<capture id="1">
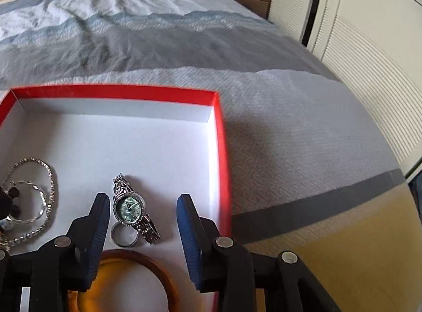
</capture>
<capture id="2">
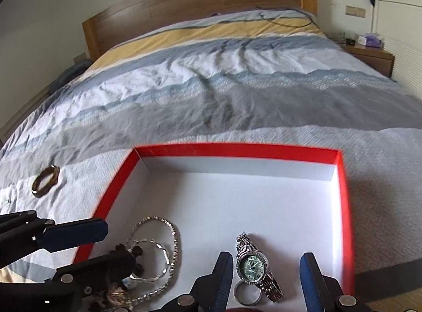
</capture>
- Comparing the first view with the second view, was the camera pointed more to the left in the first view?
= no
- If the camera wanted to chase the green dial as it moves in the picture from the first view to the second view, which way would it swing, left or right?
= right
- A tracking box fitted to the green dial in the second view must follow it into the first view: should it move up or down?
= up
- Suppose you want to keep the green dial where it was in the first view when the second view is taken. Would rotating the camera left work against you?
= yes
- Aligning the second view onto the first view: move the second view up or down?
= up
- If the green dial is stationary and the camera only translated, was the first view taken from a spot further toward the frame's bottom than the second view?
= yes
